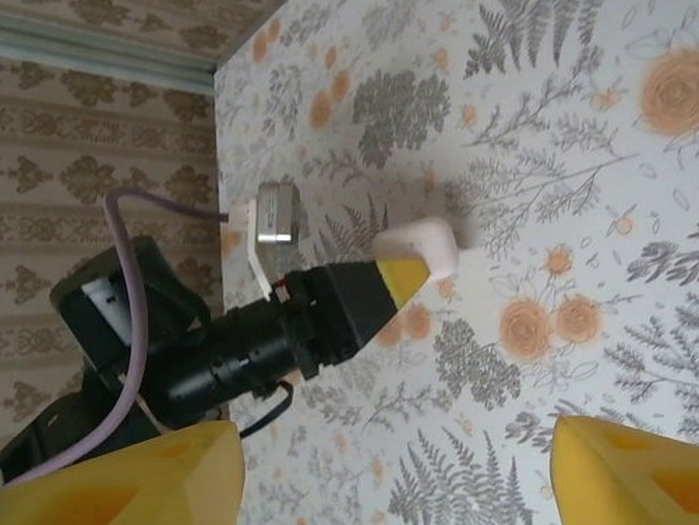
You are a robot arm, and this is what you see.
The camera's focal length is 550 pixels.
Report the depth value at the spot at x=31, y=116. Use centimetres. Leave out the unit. 73.7
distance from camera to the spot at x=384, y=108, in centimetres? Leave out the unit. 48.3
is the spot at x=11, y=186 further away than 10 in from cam Yes
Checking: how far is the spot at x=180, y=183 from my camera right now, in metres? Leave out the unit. 0.840
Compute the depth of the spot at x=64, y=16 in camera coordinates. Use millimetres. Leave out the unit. 717
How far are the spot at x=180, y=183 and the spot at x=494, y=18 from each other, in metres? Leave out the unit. 0.588
